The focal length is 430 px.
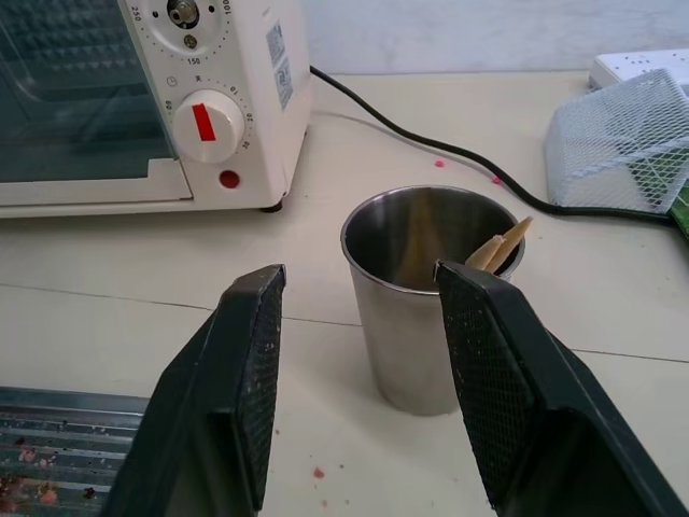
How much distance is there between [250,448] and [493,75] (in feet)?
1.768

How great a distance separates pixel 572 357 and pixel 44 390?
0.250m

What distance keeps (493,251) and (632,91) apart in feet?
0.827

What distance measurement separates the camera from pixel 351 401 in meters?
0.202

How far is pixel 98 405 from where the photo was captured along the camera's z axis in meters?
0.208

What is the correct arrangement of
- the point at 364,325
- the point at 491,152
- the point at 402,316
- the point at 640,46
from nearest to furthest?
the point at 402,316 → the point at 364,325 → the point at 491,152 → the point at 640,46

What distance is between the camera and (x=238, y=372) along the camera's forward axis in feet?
0.206

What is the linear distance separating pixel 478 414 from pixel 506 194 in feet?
0.892

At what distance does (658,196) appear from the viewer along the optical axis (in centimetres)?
26.3

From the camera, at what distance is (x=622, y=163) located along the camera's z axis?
10.18 inches

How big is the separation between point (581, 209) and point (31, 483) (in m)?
0.336

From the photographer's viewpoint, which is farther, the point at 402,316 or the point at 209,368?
the point at 402,316

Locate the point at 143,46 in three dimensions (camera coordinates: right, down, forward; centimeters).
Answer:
(-10.5, -11.5, 23.0)

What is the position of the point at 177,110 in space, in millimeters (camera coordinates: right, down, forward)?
(-88, -81, 234)

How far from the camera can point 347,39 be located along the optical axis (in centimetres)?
50.8

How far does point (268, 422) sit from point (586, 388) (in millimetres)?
52

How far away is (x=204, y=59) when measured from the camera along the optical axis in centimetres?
23.1

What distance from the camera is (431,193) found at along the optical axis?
18.0 centimetres

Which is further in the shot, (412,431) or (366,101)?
(366,101)

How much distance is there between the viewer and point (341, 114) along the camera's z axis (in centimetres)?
44.0

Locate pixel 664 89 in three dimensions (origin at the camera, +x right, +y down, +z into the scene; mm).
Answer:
(221, -113, 282)

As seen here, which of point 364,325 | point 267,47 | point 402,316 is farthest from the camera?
point 267,47

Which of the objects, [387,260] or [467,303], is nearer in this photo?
[467,303]
